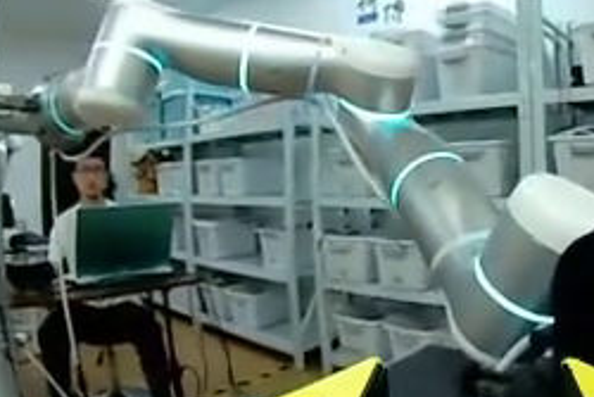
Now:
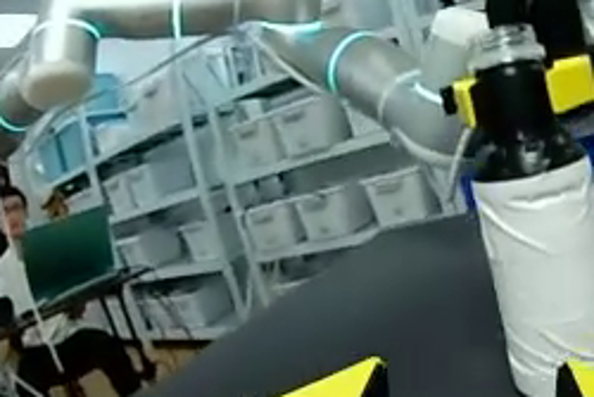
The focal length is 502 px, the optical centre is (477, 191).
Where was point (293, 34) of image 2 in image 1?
[372, 122]
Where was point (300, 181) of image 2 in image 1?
[392, 220]
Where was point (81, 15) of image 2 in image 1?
[143, 44]
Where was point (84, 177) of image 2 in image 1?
[179, 149]
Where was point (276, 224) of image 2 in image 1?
[352, 258]
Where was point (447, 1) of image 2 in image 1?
[578, 77]
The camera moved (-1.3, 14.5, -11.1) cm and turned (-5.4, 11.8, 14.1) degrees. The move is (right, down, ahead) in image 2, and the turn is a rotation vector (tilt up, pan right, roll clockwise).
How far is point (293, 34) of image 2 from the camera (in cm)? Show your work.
Match in image 1: (372, 122)
Lens distortion: too large to triangulate
Depth by eye: about 69.7 cm
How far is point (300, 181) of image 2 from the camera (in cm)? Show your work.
Match in image 1: (392, 220)
Lens distortion: too large to triangulate
Depth by eye: about 270.6 cm
